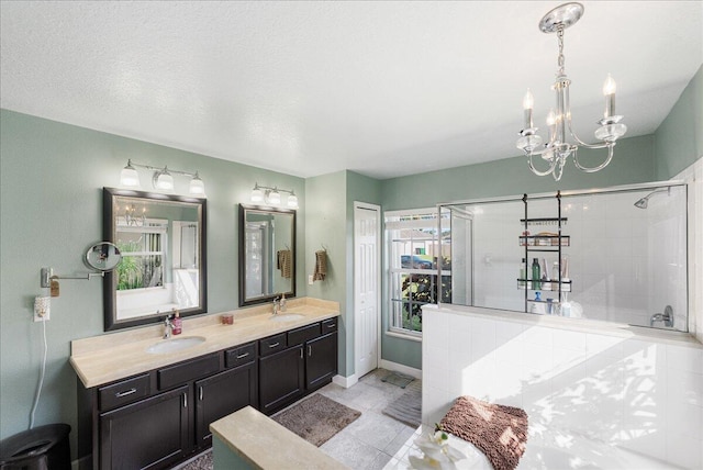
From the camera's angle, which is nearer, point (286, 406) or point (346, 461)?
point (346, 461)

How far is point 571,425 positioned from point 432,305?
1107mm

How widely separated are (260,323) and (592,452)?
2776mm

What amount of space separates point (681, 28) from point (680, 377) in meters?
1.73

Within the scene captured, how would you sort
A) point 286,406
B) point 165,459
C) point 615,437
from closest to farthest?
point 615,437 < point 165,459 < point 286,406

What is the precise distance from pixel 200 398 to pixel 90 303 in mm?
1140

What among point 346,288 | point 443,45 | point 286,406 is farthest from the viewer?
point 346,288

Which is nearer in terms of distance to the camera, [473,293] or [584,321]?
[584,321]

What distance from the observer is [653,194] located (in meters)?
2.27

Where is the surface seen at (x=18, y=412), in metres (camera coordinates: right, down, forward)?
(-2.26, 1.20, 2.00)

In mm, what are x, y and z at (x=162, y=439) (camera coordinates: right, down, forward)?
(-1399, 1513, 2176)

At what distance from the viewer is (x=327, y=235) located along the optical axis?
3809 millimetres

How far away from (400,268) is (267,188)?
210cm

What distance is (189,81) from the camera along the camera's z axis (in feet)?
5.48

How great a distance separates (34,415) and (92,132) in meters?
2.10

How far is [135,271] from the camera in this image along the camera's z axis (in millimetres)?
2543

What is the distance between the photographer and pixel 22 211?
205 cm

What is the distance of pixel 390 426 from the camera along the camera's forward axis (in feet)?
9.22

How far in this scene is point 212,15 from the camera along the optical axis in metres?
1.19

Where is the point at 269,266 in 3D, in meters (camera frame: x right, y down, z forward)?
(-1.00, 0.38, 3.61)

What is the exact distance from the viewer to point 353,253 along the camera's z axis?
3744 millimetres

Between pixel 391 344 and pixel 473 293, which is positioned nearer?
pixel 473 293

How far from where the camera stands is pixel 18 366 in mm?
2016
